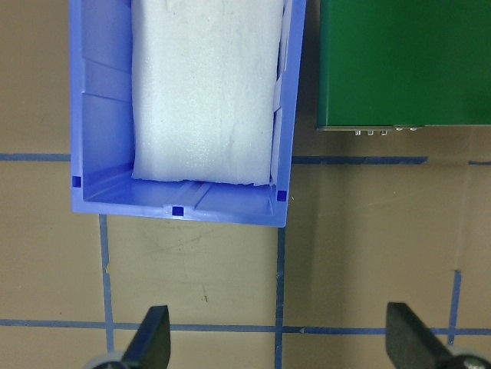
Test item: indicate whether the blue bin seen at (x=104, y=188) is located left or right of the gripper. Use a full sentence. The side of the gripper that the blue bin seen at (x=104, y=188) is on is the left.
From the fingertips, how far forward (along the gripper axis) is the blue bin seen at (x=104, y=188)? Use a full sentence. The blue bin seen at (x=104, y=188) lies ahead of the gripper tips, along the gripper axis, by 20.8 cm.
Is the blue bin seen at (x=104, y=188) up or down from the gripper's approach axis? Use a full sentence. In the gripper's frame, pointing straight at the blue bin seen at (x=104, y=188) requires the gripper to move up.
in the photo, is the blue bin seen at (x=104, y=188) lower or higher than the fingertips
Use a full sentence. In the photo, the blue bin seen at (x=104, y=188) appears higher than the fingertips.
